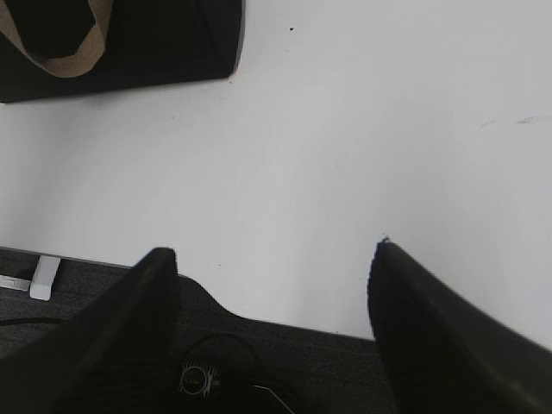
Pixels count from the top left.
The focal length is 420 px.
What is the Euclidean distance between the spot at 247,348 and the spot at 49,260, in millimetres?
602
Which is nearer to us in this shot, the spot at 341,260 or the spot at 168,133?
spot at 341,260
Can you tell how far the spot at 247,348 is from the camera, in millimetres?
1103
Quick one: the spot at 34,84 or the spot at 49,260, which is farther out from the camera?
spot at 49,260
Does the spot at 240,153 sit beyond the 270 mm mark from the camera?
yep
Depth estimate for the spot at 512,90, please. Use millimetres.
352
